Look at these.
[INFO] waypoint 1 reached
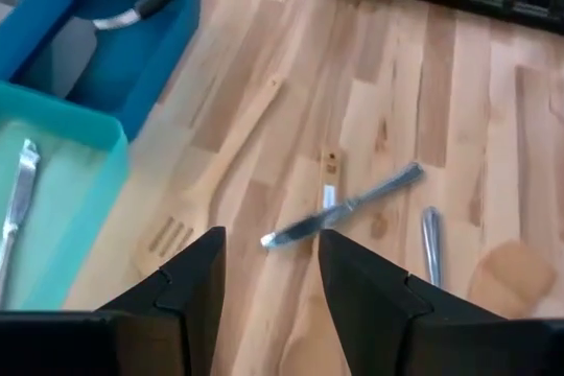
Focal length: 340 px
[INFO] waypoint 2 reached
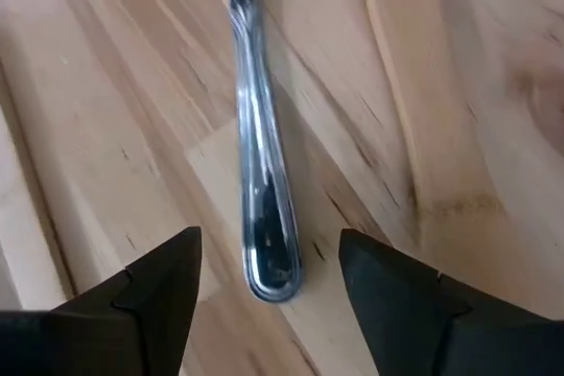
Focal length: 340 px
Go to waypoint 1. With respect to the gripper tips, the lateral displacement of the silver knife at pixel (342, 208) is 9.8 cm right.
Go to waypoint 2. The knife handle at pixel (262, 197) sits 1.9 cm from the gripper's fingertips.
